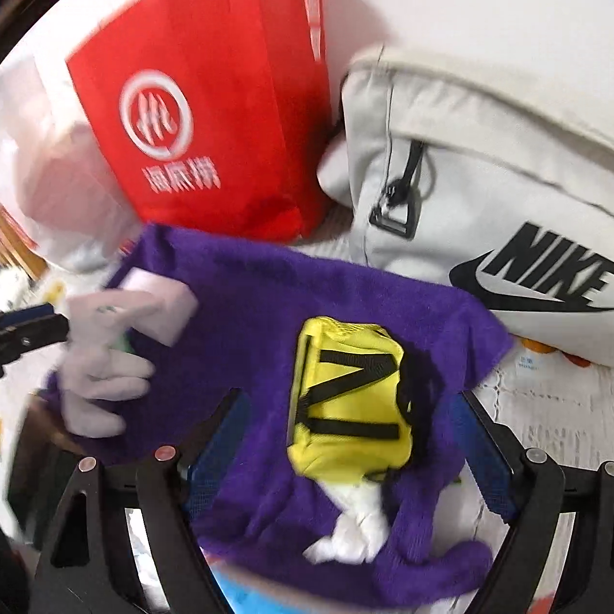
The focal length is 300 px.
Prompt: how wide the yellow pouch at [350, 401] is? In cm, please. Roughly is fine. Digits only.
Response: 7

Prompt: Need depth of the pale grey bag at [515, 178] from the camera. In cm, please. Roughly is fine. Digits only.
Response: 14

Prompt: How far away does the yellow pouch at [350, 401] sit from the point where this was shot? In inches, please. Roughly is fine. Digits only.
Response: 7

